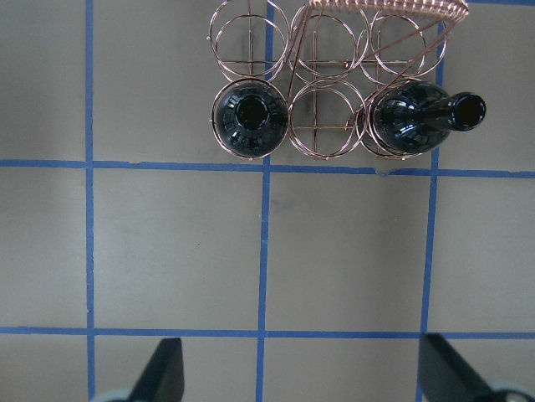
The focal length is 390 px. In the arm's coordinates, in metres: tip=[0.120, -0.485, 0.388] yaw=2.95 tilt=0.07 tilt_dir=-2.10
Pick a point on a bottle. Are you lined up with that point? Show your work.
Bottle: pixel (415, 115)
Spot straight below the gripper: (273, 233)
Offset right in the picture ~ 0.128 m
Offset up in the picture ~ 0.129 m
Picture right, in the arm's axes = (cos(yaw), sin(yaw)) = (cos(2.95), sin(2.95)) = (-0.982, 0.190)
Picture up, in the arm's axes = (-sin(yaw), cos(yaw)) = (-0.190, -0.982)
Move = offset right * picture right + offset up * picture up = 0.128 * (-0.982, 0.190) + 0.129 * (-0.190, -0.982) = (-0.150, -0.102) m
Goal = tip + move = (0.120, -0.485) + (-0.150, -0.102) = (-0.030, -0.587) m
Length of the move = sqrt((-0.150)**2 + (-0.102)**2) = 0.181 m
Lined up (within 0.02 m)? 0.181 >= 0.02, so no
